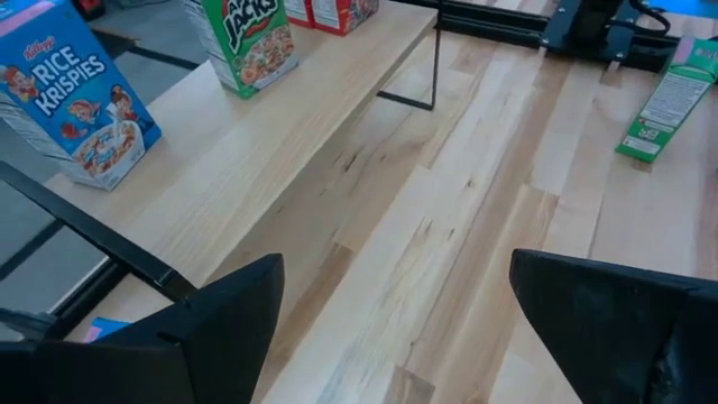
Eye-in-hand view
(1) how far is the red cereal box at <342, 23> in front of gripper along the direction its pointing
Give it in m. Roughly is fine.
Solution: 0.33 m.
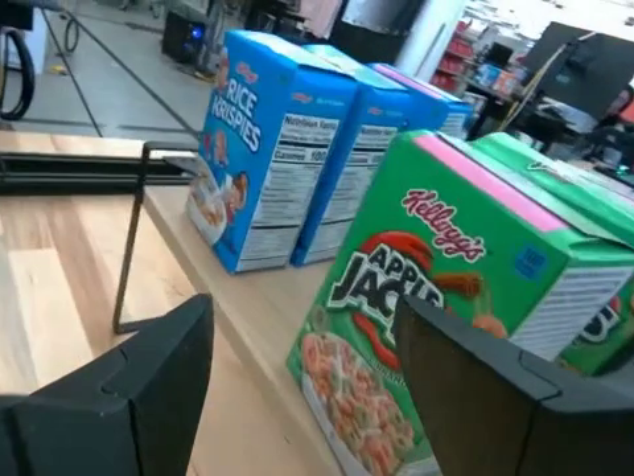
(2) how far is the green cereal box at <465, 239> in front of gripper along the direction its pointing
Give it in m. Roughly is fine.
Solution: 0.03 m.
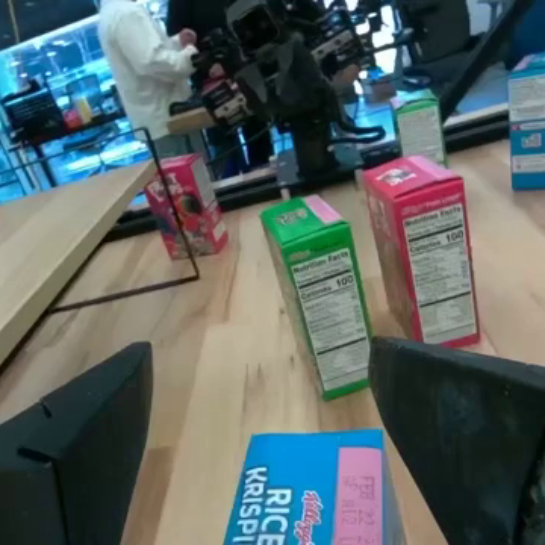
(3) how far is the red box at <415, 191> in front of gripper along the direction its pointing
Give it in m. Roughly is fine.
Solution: 0.20 m.
